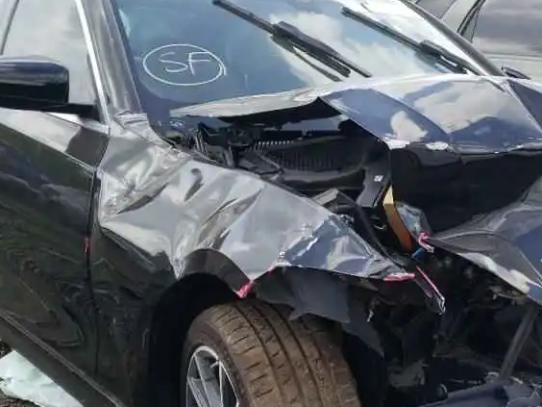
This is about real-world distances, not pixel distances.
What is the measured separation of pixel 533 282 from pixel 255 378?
0.71 meters

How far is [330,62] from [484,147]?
3.86ft

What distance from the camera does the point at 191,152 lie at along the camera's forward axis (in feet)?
8.81

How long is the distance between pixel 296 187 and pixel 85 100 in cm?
101

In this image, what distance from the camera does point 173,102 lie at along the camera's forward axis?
3.01 m

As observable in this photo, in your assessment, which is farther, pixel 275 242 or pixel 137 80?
pixel 137 80

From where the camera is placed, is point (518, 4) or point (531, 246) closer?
point (531, 246)

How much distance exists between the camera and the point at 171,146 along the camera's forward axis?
9.00 feet

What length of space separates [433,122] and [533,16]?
12.5 ft

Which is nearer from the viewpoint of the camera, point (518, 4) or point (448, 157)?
point (448, 157)

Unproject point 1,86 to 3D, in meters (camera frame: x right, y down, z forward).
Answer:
(-0.80, -0.35, 3.03)

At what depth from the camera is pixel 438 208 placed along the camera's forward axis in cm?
221

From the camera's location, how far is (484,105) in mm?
2378

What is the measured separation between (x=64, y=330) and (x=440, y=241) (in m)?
1.59

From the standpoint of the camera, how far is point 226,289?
248cm

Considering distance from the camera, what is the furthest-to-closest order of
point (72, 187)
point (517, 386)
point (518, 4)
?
point (518, 4) > point (72, 187) > point (517, 386)

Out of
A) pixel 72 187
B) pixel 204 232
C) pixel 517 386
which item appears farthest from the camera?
pixel 72 187

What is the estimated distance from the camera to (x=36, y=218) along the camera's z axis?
10.7 feet

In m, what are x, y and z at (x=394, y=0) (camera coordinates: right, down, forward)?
(0.54, -0.88, 4.14)

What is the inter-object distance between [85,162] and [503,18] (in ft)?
12.1

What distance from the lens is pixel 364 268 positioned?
78.9 inches

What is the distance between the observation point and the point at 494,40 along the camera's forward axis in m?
5.93

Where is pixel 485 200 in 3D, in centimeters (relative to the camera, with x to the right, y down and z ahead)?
(52, -1, 224)
